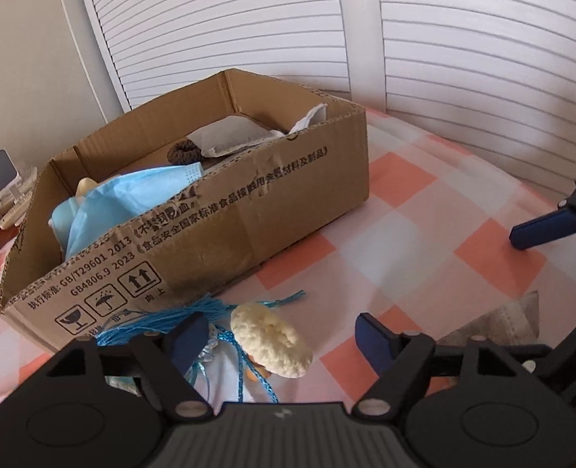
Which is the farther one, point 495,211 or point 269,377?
point 495,211

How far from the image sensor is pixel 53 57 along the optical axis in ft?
1.86

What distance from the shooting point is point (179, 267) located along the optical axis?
0.16 metres

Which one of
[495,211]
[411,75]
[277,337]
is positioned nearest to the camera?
[277,337]

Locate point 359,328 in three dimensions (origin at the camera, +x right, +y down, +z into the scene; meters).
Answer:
(0.033, 0.043, 0.135)

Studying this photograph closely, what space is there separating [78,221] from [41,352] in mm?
118

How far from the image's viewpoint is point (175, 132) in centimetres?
35.1

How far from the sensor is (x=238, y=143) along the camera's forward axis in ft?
0.83

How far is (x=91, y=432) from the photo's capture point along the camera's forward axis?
41mm

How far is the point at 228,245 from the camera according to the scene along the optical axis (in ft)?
0.57

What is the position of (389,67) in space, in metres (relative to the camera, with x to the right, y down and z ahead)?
(0.126, -0.208, 0.333)

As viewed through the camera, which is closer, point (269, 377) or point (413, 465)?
point (413, 465)

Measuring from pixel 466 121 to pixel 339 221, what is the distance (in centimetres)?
24.6

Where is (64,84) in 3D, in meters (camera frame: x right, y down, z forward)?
(-0.631, -0.433, 0.633)

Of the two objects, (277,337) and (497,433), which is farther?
(277,337)

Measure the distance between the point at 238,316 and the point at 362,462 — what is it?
107mm

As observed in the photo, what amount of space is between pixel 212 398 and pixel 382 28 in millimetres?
399

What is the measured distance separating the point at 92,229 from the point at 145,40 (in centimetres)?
62.2

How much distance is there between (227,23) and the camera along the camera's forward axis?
1.450ft

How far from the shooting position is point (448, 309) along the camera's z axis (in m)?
0.16

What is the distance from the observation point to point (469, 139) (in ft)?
1.09

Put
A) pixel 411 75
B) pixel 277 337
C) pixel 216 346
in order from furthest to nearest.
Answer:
pixel 411 75 → pixel 216 346 → pixel 277 337

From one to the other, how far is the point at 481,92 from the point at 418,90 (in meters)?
0.08
